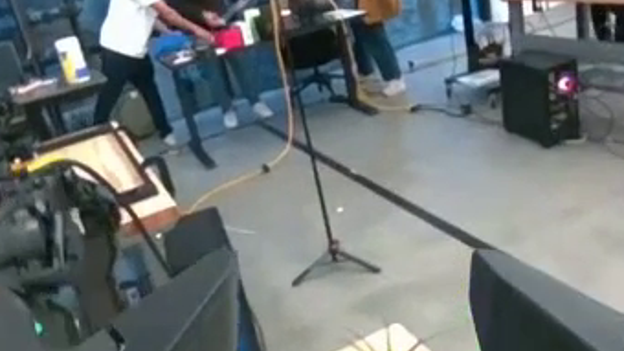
farther of the spot at pixel (595,68) and the spot at pixel (397,98) - The spot at pixel (397,98)
distance from camera to the spot at pixel (316,215) - 346 centimeters
the spot at pixel (441,87) range from camera - 523 centimeters
